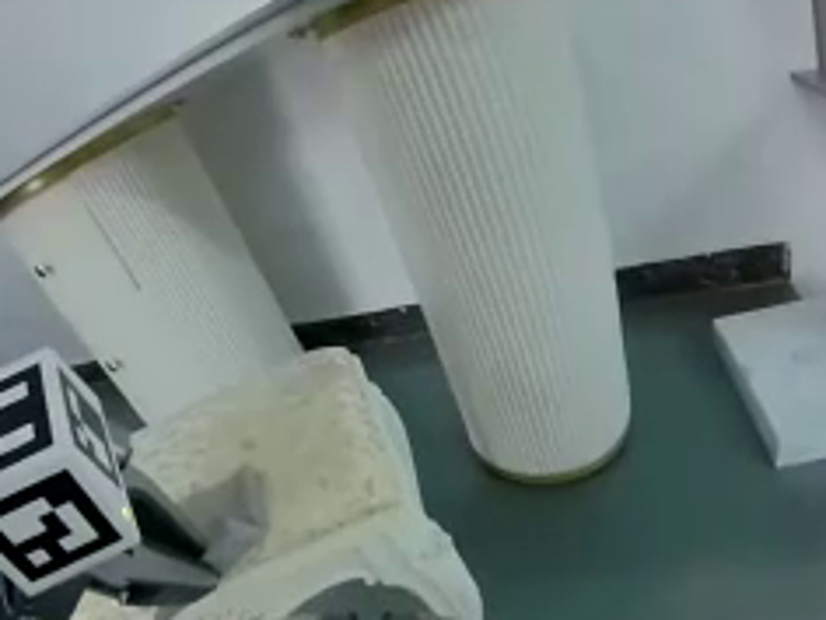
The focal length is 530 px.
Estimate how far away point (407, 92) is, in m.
0.524
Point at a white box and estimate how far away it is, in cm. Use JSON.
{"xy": [820, 387], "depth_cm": 66.6}
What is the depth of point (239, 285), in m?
1.036
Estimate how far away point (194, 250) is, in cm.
94.0
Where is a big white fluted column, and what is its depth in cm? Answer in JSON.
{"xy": [127, 236], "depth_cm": 85.6}
